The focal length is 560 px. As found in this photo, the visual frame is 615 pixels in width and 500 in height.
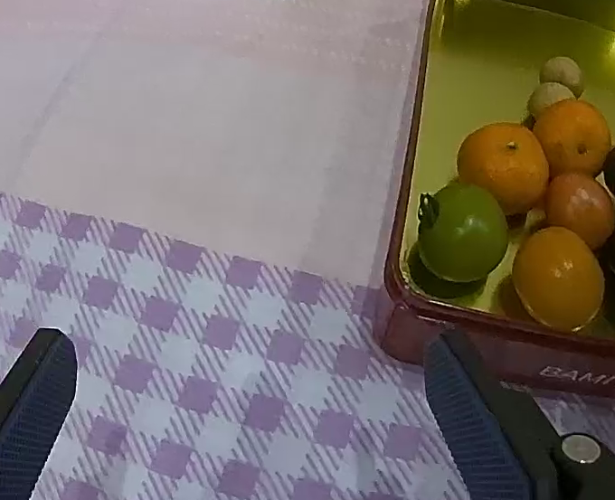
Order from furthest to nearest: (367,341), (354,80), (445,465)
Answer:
1. (354,80)
2. (367,341)
3. (445,465)

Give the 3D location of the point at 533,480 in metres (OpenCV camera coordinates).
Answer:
(0.033, 0.034, 0.072)

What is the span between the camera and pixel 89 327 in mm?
210

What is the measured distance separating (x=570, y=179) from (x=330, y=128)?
0.115m

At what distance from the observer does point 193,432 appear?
7.64 inches

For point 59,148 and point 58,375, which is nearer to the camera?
point 58,375

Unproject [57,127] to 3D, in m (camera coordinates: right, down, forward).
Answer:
(-0.130, -0.062, 0.266)

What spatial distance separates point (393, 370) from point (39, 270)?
152mm

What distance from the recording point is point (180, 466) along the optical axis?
7.38 inches

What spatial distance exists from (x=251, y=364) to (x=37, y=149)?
0.517 ft

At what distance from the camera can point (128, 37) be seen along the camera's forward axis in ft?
0.986

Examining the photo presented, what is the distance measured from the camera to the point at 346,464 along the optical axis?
18.9 cm

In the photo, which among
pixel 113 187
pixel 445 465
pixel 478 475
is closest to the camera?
pixel 478 475

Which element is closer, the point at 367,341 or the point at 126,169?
the point at 367,341

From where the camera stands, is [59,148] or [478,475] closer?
[478,475]

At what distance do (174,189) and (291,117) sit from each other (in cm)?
6.8

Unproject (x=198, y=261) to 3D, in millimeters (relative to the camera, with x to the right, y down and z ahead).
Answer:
(-45, 5, 228)

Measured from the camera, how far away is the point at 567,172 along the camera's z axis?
8.88 inches

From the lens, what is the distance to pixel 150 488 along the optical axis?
183mm

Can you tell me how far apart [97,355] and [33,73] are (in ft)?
0.605

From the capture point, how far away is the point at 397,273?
0.171 meters

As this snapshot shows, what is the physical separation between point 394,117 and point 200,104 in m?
0.098

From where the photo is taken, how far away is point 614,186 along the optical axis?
0.715 ft
